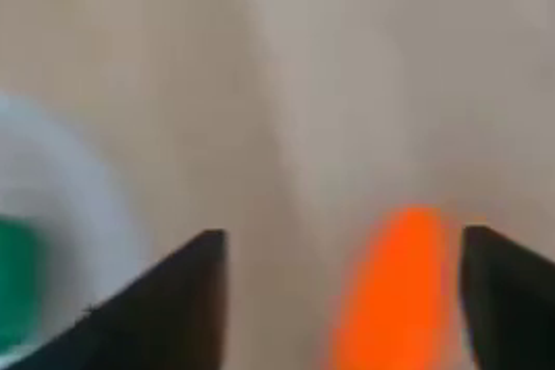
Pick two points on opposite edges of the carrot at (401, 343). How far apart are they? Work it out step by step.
Actual size: about 3.8 cm
Edges: (334, 332), (447, 351)
Size in pixels = sqrt((447 - 334)^2 + (351 - 332)^2) = 115 px
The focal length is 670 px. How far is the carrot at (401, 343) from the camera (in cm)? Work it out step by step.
Distance from the camera = focal length * actual size / size in pixels = 670 * 3.8 / 115 = 22.1 cm
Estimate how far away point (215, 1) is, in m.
0.268
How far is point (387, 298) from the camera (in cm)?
21.9
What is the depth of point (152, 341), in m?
0.067
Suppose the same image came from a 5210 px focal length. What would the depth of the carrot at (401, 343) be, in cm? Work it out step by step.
Distance from the camera = focal length * actual size / size in pixels = 5210 * 3.8 / 115 = 172.2 cm
